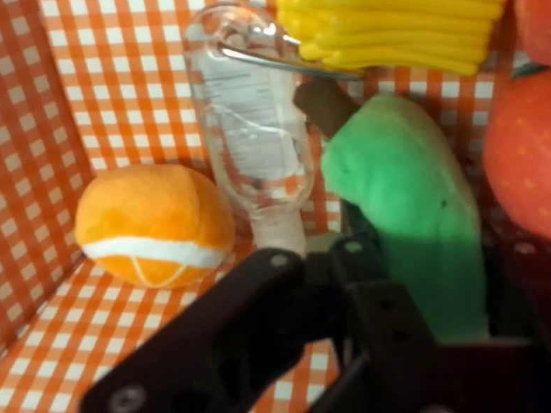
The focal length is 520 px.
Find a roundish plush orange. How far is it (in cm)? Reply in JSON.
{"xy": [155, 219], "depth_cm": 17.9}
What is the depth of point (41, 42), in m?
0.19
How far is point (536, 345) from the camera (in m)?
0.09
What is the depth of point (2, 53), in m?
0.17
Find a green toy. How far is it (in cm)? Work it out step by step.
Pixel: (412, 167)
Edge pixels: (325, 79), (486, 299)
Size in pixels = sqrt((486 - 325)^2 + (299 - 79)^2) = 273 px
Actual size: about 8.1 cm
Distance from the camera = focal length * actual size / size in pixels = 520 * 8.1 / 273 = 15.4 cm
